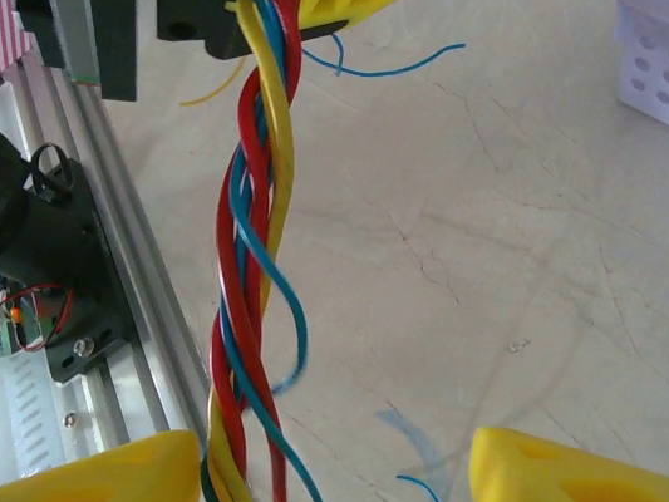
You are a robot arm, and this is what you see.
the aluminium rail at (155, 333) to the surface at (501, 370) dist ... 22.5 cm
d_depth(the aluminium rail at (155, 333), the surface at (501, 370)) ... 8.6 cm
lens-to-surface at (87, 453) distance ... 31.4 cm
